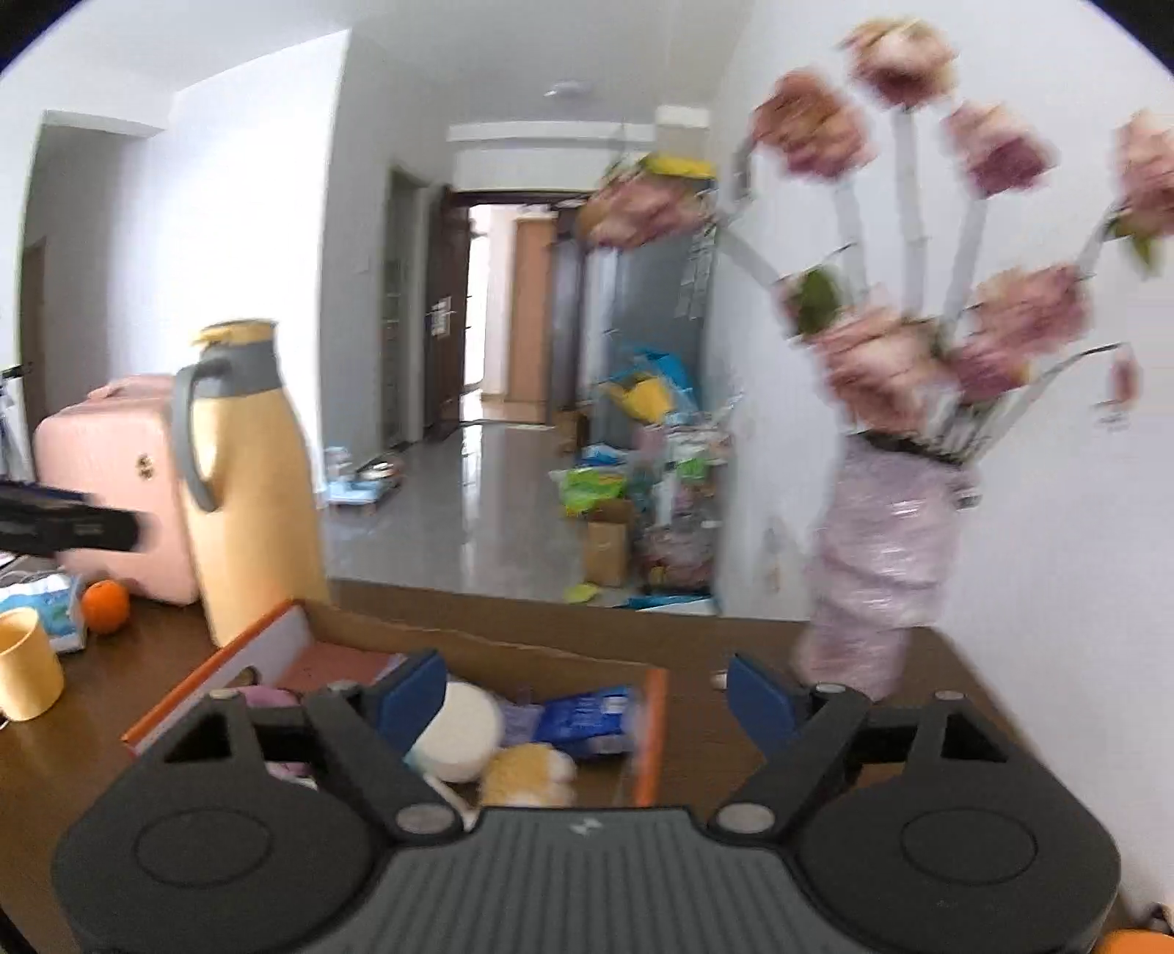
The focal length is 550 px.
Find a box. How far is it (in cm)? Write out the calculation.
Position in the image: (609, 525)
Edges: (585, 539), (630, 544)
Apparent size = sqrt((630 - 585)**2 + (544 - 539)**2) = 45 px
Physical size ~ 18.3 cm
Distance from the camera = focal length * physical size / apparent size = 550 * 18.3 / 45 = 223.7 cm
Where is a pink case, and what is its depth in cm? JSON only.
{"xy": [132, 415], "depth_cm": 41.5}
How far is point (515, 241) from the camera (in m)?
4.448
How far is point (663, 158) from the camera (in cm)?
261.5
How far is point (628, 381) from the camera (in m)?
2.776
